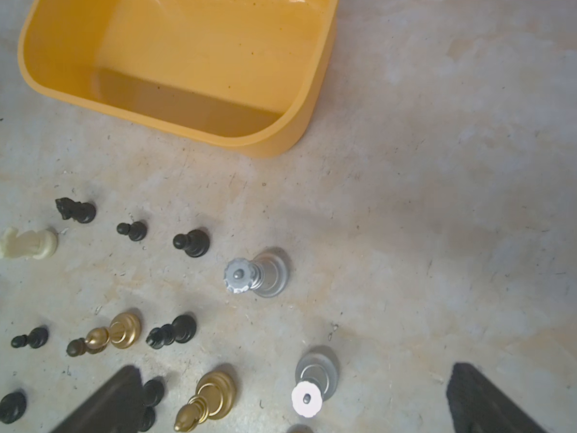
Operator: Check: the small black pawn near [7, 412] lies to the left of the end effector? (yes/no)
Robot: Yes
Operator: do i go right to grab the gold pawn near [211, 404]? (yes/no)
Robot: No
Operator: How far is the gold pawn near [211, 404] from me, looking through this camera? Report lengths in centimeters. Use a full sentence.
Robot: From the lens, the gold pawn near [211, 404] is about 22.0 centimeters away.
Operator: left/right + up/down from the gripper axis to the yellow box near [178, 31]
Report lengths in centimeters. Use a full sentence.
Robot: In its own frame, the gripper should go toward the yellow box near [178, 31] by 11.5 centimeters to the left and 6.8 centimeters up.
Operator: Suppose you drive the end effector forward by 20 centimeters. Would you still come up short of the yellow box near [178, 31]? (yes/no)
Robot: Yes
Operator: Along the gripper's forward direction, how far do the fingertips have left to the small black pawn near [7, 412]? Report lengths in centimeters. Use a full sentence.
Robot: In the gripper's forward direction, the gap from the tips to the small black pawn near [7, 412] measures 9.0 centimeters.
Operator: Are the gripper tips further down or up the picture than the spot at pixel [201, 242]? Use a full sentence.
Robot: In the picture, the gripper tips appear further down.
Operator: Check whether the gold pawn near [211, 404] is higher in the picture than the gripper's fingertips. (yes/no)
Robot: No.
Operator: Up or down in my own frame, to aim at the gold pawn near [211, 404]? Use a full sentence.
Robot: Pointing the TCP at the gold pawn near [211, 404] means moving it in the image down.
